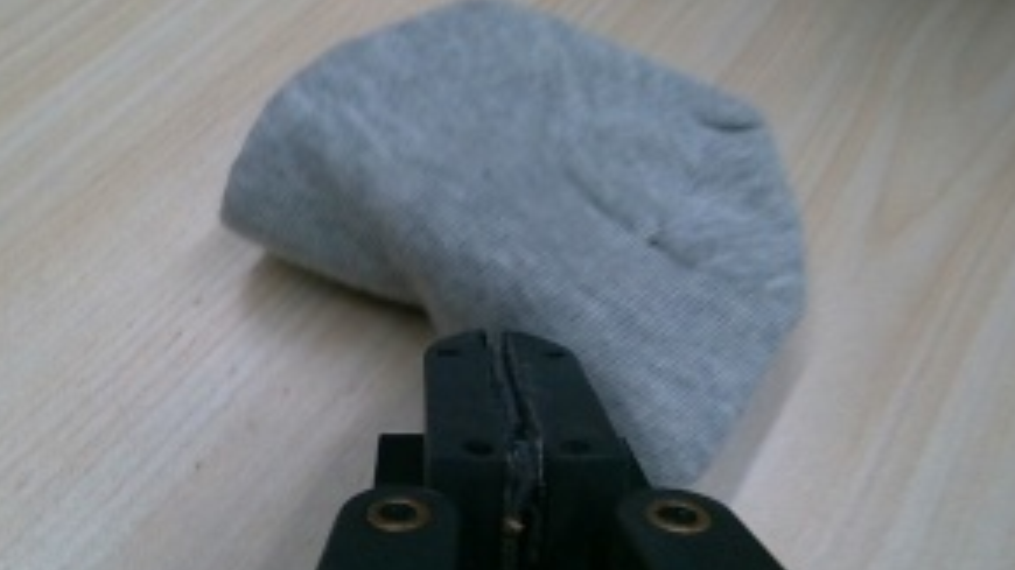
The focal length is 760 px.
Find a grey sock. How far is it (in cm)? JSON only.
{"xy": [488, 169], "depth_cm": 11.7}
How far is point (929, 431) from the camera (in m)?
0.125
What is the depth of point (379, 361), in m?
0.125
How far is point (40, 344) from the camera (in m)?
0.122
